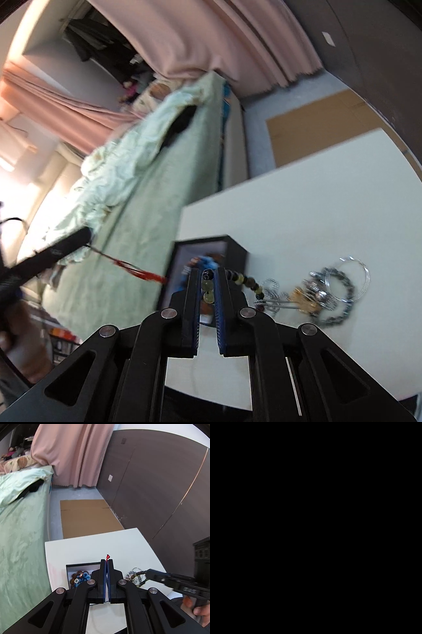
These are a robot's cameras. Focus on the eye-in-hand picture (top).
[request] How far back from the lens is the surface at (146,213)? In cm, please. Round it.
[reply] 58 cm
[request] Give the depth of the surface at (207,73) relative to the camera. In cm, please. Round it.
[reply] 128 cm
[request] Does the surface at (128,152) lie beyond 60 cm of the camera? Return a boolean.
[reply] true
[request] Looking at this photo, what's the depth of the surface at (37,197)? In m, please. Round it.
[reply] 1.60 m
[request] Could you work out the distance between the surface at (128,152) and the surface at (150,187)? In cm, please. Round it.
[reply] 63 cm
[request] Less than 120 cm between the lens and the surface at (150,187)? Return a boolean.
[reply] true
